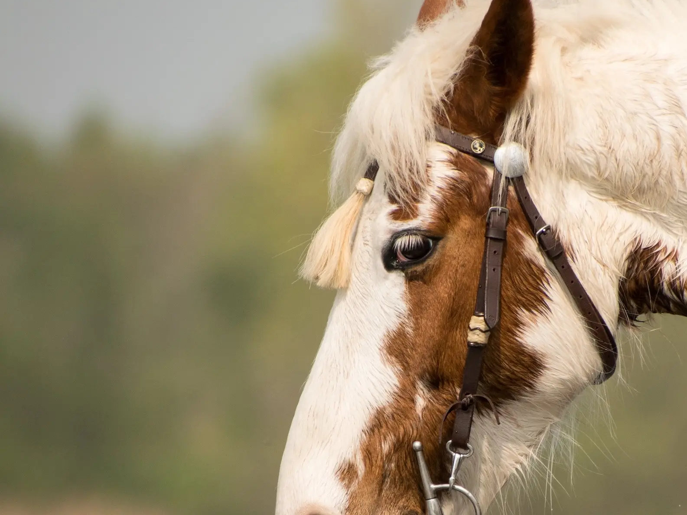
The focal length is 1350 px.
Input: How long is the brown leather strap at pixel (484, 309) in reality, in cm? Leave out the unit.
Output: 29.7
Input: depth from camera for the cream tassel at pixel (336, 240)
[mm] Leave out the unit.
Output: 1482
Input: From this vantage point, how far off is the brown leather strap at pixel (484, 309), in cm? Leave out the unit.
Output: 143.1
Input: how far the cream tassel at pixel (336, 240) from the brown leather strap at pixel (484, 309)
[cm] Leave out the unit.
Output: 18.5
